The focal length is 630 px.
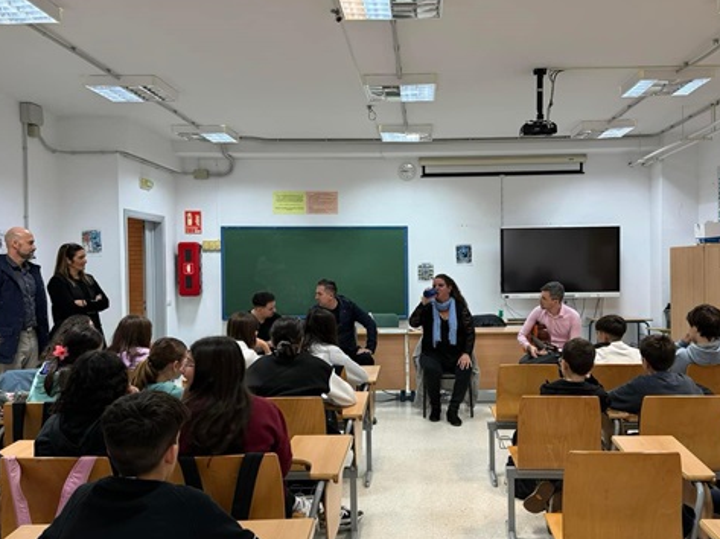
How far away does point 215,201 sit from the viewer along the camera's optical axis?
892 cm

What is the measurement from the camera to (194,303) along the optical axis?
8.91 meters

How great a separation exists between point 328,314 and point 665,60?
353 centimetres

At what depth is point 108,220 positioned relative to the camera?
7.06 meters

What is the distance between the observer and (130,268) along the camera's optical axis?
7930 mm

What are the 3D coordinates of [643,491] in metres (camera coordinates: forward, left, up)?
(2.09, -0.99, -0.77)

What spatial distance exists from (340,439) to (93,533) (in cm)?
150

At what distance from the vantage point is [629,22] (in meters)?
4.23

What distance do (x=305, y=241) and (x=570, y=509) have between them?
687 cm

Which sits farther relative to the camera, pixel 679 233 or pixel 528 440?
pixel 679 233

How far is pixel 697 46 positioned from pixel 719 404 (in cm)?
309

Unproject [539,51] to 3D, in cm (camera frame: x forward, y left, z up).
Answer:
(486, -142, 171)

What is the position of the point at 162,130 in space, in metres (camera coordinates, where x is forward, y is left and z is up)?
(8.04, 2.42, 1.71)

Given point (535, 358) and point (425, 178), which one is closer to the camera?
point (535, 358)

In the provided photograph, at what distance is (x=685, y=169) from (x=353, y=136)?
4462mm

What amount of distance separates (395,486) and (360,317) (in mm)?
2079

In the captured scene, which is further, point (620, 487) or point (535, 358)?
point (535, 358)

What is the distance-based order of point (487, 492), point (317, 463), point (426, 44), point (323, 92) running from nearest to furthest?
point (317, 463), point (487, 492), point (426, 44), point (323, 92)

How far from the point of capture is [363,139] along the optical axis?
8468mm

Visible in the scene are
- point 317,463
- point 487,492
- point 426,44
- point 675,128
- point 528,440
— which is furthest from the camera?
point 675,128

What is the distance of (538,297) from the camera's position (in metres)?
8.35

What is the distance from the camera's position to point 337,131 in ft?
26.2

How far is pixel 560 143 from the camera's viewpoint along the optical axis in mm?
8204
